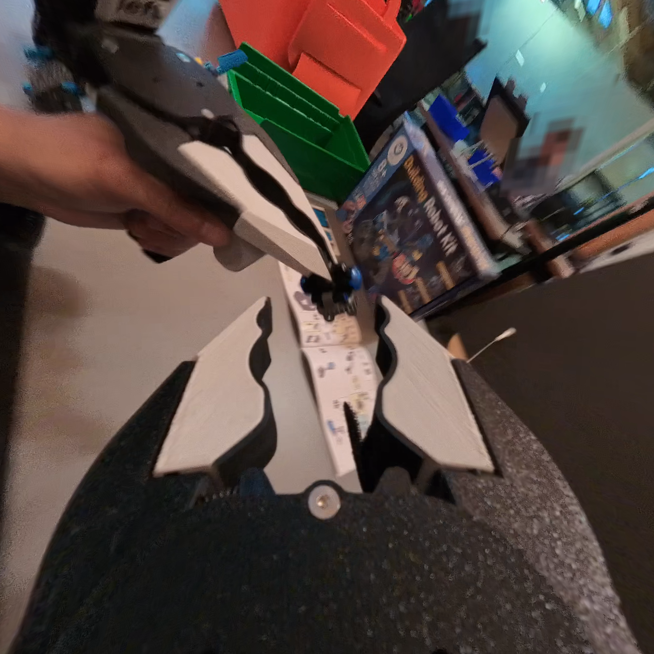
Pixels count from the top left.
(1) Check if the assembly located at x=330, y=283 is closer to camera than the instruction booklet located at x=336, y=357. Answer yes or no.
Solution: yes
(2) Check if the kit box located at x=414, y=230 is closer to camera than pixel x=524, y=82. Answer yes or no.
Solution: yes
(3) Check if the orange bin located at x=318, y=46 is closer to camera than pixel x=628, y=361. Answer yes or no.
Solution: no
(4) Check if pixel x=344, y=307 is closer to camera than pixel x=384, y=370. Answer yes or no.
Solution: no
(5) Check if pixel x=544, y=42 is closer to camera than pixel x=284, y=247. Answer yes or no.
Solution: no
